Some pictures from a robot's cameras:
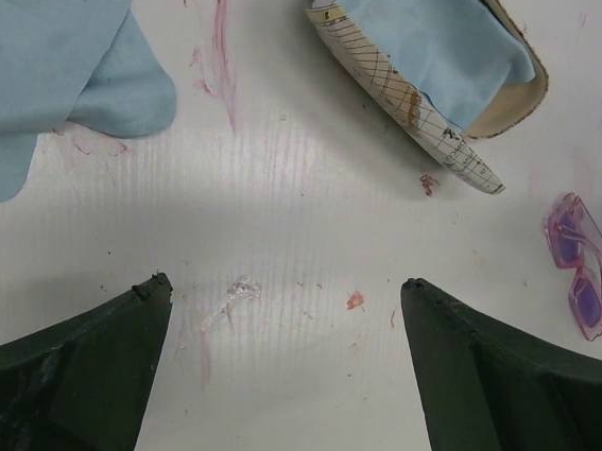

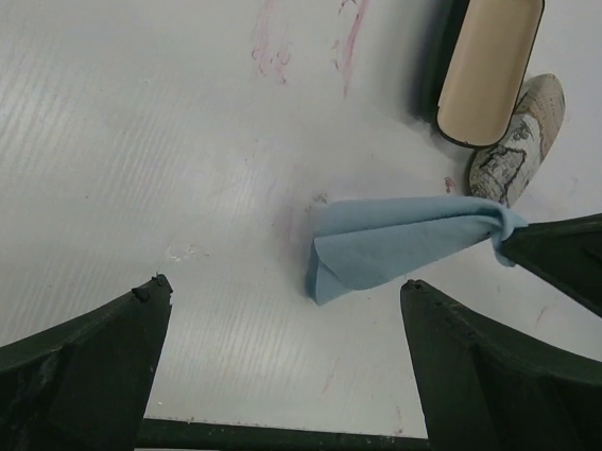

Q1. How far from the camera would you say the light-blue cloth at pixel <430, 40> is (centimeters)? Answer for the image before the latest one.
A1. 24.7 cm.

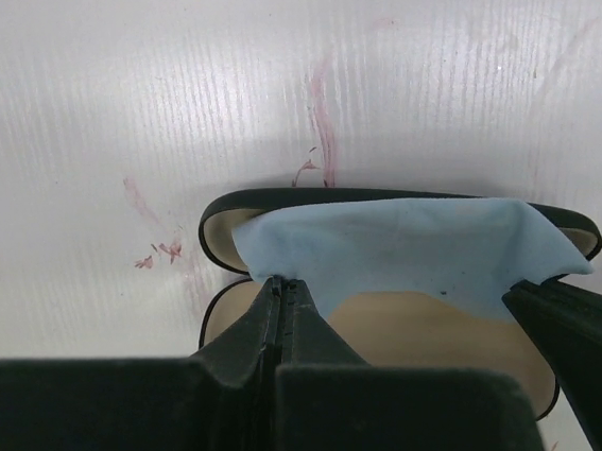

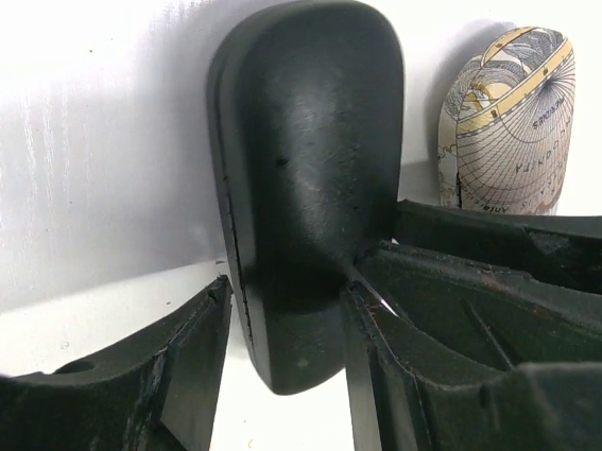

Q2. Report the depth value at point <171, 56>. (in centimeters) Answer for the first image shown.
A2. 19.2 cm.

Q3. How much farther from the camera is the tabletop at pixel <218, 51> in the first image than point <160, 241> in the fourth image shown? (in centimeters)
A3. 5.6 cm.

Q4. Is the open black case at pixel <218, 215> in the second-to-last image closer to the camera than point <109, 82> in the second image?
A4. Yep.

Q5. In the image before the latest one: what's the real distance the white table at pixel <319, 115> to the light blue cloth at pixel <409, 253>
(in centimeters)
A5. 7.3 cm.

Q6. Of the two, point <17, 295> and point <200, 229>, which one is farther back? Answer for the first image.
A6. Point <200, 229>.

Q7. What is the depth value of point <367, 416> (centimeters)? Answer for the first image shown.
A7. 26.2 cm.

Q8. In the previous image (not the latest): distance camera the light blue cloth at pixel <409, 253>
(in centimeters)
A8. 16.1 cm.

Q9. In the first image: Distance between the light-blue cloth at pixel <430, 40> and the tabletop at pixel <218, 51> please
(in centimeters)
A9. 12.7 cm.

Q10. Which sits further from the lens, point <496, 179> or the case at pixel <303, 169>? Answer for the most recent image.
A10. Point <496, 179>.

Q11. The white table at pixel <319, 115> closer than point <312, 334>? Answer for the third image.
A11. Nope.

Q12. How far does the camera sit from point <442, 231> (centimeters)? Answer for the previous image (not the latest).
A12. 15.1 cm.

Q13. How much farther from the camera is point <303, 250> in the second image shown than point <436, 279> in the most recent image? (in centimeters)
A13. 17.4 cm.

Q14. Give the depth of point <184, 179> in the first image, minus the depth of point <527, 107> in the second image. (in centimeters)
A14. -18.6 cm.

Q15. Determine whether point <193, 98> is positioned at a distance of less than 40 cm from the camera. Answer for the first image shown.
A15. Yep.

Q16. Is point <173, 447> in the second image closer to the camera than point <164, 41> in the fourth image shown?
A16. Nope.

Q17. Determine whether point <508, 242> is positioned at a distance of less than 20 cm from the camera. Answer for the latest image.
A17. Yep.

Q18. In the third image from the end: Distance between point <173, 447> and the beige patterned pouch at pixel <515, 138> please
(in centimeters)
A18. 36.9 cm.

